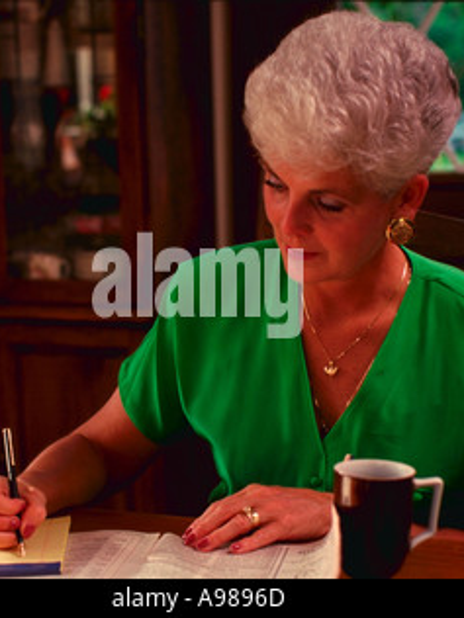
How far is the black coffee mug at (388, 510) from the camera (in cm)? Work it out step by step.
Edge pixels: (388, 460), (388, 578)
Real size ≈ 10.1 cm
Apparent size = 578 - 460 = 118 px
Focal length ≈ 940 px
Depth = focal length × real size / apparent size = 940 × 10.1 / 118 = 80.5 cm
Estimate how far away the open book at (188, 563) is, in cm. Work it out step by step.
Edge pixels: (65, 554), (336, 554)
Real size ≈ 26.4 cm
Apparent size = 336 - 65 = 271 px
Depth = focal length × real size / apparent size = 940 × 26.4 / 271 = 91.6 cm
